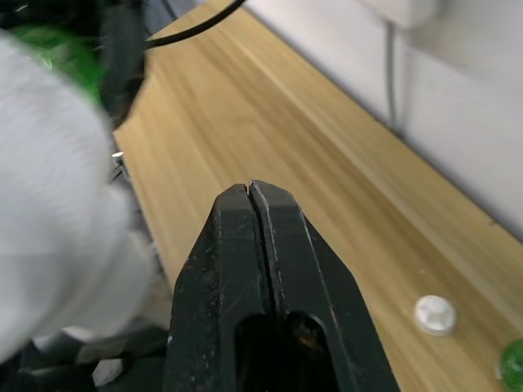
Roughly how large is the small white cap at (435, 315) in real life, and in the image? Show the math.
Physical size ≈ 2.9 cm
Edges: (435, 296), (435, 335)
Size in pixels = 335 − 296 = 39 px
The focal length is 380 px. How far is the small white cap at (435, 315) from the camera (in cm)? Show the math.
Distance = focal length × physical size / size in pixels = 380 × 2.9 / 39 = 28.3 cm
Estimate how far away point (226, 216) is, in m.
0.075
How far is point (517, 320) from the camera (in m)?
0.284
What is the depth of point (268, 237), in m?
0.070
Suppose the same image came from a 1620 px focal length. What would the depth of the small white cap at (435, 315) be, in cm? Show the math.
Distance = focal length × physical size / size in pixels = 1620 × 2.9 / 39 = 120.5 cm
